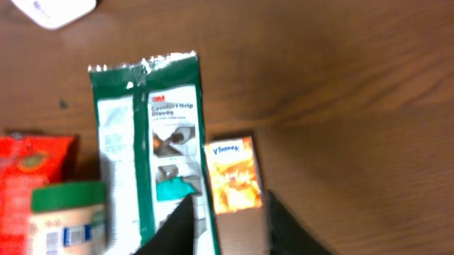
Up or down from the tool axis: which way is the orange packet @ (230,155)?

down

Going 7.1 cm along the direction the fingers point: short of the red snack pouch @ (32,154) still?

yes

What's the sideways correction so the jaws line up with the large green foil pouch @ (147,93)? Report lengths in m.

0.099 m to the left

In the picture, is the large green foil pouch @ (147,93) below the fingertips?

no

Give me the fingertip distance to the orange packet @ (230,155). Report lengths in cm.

14.9 cm

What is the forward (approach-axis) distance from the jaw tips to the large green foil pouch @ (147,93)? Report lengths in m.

0.208 m

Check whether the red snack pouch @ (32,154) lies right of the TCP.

no

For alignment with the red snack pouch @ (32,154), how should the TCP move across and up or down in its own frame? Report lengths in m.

0.234 m to the left and 0.075 m down

